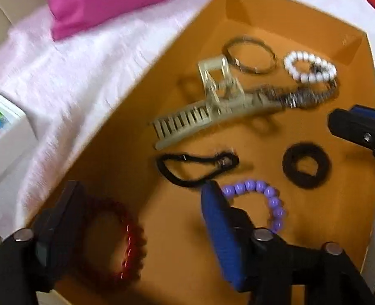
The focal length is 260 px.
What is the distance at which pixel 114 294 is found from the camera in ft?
0.523

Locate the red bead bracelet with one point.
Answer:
[118,245]

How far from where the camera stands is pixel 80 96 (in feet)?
0.757

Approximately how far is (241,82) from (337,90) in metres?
0.128

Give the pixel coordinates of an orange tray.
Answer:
(324, 250)

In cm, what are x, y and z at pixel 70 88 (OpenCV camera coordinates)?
(-12.6, -6.9, 24.7)

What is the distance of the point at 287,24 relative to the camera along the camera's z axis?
29.1cm

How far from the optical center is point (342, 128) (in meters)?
0.153

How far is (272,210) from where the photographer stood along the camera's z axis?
0.624 ft

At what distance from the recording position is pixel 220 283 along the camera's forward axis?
6.61 inches

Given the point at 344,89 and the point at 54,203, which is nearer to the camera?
the point at 54,203

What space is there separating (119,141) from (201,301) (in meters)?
0.137

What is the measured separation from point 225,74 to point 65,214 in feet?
0.538

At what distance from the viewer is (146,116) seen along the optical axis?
0.715 ft

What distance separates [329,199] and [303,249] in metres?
0.147

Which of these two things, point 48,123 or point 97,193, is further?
point 48,123

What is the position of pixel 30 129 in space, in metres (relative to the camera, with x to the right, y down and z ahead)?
(-0.147, -0.019, 0.206)

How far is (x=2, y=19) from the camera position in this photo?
25.1cm

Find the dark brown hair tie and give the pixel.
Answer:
(306, 166)

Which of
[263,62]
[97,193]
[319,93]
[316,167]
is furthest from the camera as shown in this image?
[263,62]

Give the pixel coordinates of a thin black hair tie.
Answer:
(195, 166)

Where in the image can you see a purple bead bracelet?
(261, 201)
